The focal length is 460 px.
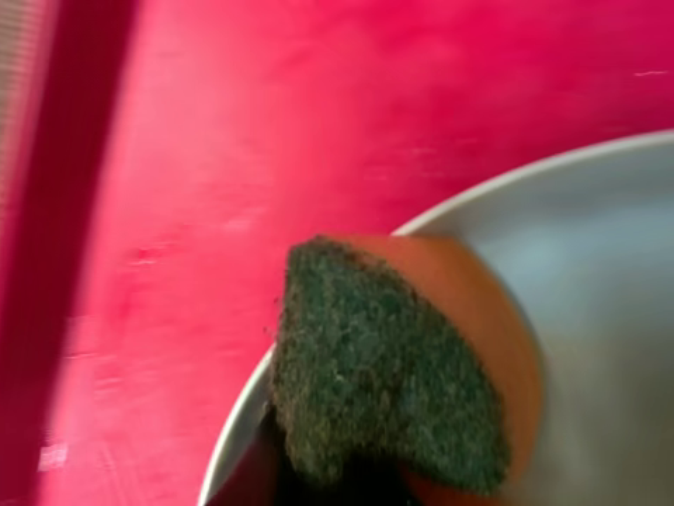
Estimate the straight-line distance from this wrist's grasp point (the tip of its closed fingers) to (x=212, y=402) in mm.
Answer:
29

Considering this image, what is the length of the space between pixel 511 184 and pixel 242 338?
68 millimetres

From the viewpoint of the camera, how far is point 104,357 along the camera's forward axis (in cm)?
11.2

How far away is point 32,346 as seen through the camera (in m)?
0.11

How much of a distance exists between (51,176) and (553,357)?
12.2 cm

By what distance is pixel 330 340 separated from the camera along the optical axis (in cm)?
6.9

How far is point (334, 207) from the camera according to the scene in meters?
0.10

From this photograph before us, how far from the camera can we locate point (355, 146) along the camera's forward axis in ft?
0.33

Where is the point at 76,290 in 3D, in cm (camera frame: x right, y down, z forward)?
(-6.5, 0.9, 11.1)

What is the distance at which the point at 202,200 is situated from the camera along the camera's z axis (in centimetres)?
10.6

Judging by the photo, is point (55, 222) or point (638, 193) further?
point (55, 222)

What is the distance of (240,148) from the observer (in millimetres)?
104

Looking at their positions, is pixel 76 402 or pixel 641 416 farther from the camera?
pixel 76 402

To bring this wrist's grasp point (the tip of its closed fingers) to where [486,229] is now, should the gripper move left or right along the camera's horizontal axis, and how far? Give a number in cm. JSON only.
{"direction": "right", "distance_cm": 3.4}

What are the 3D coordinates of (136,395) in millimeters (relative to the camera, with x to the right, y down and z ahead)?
(-50, 36, 111)

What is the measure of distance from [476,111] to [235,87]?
54 mm

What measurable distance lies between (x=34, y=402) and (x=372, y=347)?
0.10 metres

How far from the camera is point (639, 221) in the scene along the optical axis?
88mm

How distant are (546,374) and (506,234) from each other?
0.03 metres

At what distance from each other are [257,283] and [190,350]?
0.079ft

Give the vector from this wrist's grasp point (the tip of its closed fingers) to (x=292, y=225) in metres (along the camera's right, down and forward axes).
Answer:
(-0.006, -0.040, 0.008)

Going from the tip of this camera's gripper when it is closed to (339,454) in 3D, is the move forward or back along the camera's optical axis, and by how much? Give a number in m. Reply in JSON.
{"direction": "back", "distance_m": 0.029}

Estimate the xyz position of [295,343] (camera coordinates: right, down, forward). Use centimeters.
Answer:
(-0.6, 1.4, 7.0)

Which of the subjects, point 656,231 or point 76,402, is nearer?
point 656,231

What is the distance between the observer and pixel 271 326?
0.11 metres
